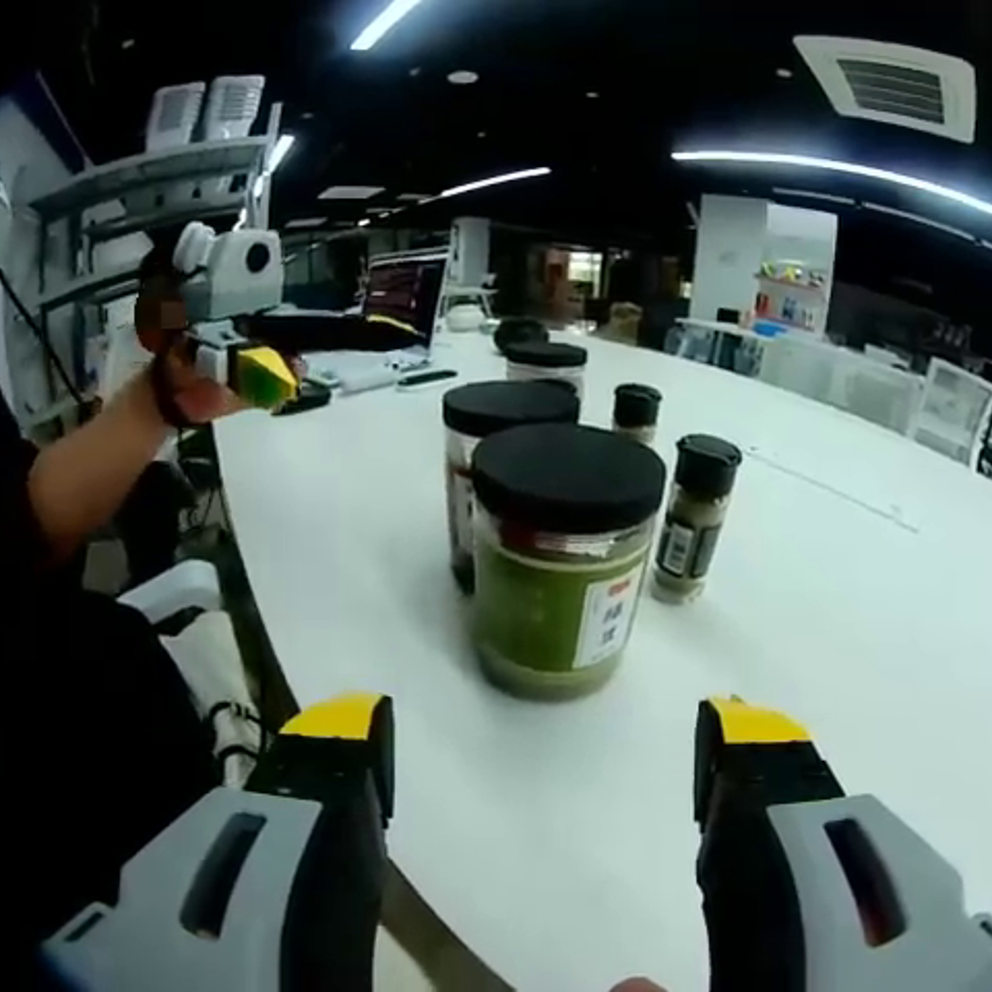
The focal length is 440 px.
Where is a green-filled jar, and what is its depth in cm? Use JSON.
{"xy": [567, 494], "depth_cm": 15.5}
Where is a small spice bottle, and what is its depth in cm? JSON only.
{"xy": [705, 459], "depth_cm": 23.4}
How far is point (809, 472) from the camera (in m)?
0.51
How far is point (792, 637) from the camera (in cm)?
25.2
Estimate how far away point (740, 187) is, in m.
3.80
